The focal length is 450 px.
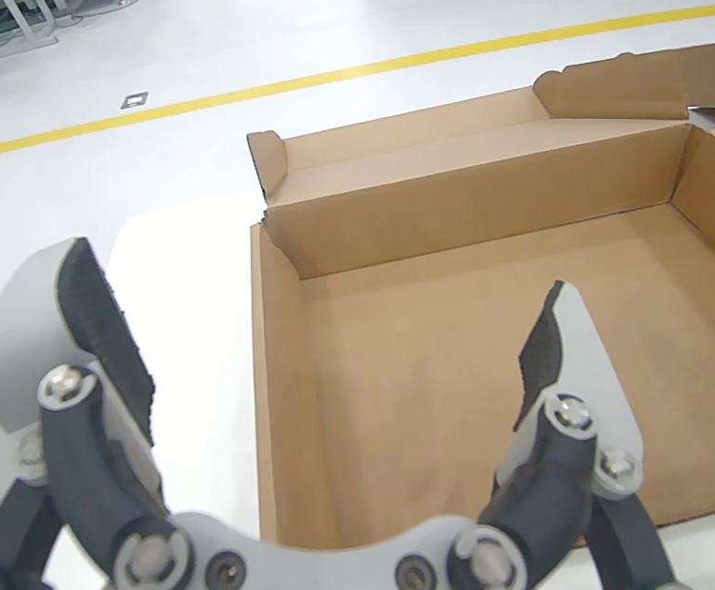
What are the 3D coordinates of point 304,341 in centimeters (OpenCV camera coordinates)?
(-3.6, 3.1, 30.7)

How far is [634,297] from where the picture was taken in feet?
1.011

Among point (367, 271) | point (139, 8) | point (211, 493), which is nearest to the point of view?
point (211, 493)

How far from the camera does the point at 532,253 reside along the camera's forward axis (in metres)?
0.341

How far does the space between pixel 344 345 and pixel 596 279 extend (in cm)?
18.0

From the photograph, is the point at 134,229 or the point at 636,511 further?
the point at 134,229

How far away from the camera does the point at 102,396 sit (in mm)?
81

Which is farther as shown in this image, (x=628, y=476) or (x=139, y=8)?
(x=139, y=8)

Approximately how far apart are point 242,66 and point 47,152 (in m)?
1.018

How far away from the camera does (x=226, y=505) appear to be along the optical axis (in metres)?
0.262

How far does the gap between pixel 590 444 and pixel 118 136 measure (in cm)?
224.5

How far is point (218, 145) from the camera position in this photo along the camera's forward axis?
5.678 feet

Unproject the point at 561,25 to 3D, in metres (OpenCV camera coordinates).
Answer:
(0.923, -1.207, 1.969)

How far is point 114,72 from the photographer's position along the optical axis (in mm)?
2289

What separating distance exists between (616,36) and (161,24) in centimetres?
253.6

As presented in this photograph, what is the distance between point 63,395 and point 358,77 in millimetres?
2075

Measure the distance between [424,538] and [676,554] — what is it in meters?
0.233

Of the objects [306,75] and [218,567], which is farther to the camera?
[306,75]

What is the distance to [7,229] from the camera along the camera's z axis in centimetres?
157.6

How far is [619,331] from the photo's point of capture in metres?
0.295

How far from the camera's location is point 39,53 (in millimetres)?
2630

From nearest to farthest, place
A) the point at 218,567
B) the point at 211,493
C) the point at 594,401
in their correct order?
the point at 218,567
the point at 594,401
the point at 211,493

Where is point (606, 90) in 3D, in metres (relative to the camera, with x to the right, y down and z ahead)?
(0.224, -0.183, 0.401)
